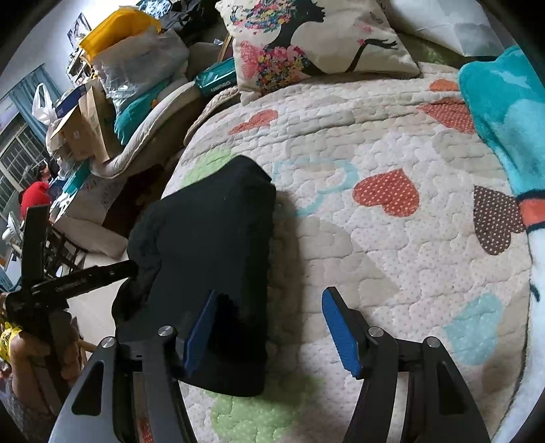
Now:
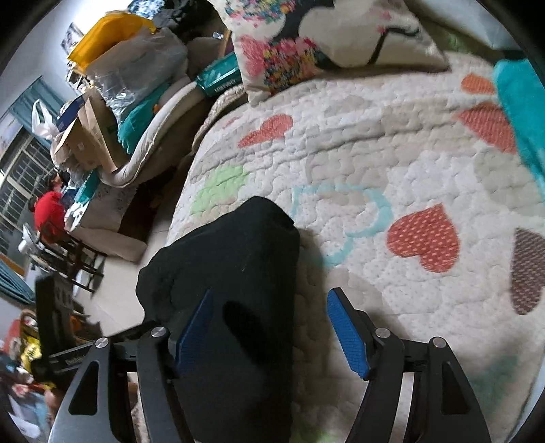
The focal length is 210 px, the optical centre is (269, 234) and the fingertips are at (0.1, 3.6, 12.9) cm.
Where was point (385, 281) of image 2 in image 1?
[352, 224]
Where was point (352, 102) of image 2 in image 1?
[330, 100]
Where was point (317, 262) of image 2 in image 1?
[292, 214]
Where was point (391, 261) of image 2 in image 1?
[358, 209]
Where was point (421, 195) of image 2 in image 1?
[383, 162]
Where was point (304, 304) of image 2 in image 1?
[280, 248]
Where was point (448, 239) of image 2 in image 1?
[408, 192]
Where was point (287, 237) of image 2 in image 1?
[266, 187]
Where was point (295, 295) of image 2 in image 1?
[271, 238]
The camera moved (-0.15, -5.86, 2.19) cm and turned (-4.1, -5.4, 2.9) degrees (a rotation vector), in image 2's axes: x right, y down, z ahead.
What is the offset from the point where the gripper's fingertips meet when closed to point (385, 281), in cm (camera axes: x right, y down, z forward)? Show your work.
Match in image 1: (352, 224)
Lens distortion: too large to triangulate
Estimated depth ≈ 13.7 cm
Right of the camera ≈ 8.7 cm
Down from the camera ≈ 3.5 cm
Offset = (right, down, depth) − fingertips = (8.7, 3.5, 13.7) − (0.1, 3.6, 12.9) = (8.6, -0.1, 0.8) cm
If I closed now, would that point be between the fingertips? no
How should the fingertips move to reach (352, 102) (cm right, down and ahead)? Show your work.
Match in image 1: (330, 100)
Lens distortion: too large to triangulate
Estimated depth ≈ 22.6 cm
Right of the camera ≈ 11.2 cm
Down from the camera ≈ -17.8 cm
Offset = (right, down, depth) − fingertips = (11.2, -17.8, 22.6) − (0.1, 3.6, 12.9) = (11.1, -21.4, 9.7) cm
If I closed now, would that point be between the fingertips? no
